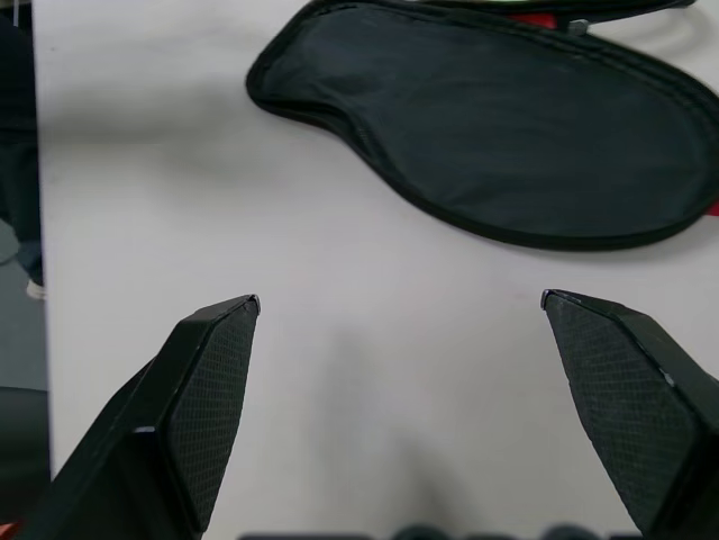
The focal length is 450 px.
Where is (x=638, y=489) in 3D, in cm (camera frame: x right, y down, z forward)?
(4.5, 3.5, 7.0)

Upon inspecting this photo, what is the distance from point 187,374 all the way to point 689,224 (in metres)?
0.223

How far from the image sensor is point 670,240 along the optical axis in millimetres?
195

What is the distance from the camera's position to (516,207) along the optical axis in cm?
20.6

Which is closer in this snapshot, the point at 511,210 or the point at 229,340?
the point at 229,340

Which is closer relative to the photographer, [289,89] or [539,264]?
[539,264]

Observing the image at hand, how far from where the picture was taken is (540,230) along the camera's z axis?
195 mm

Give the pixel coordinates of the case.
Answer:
(507, 124)

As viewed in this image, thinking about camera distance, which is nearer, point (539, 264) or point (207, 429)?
point (207, 429)

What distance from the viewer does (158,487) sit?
0.061 metres

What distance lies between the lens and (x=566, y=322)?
0.305 feet

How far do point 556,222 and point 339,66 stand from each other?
0.164 metres

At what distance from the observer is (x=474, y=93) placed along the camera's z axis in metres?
0.263

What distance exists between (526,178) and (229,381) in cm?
18.7

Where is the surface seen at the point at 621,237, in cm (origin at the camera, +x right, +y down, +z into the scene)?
(11.7, -1.4, 19.2)

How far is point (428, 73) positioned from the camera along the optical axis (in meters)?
0.273

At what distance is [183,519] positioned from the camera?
6.5cm
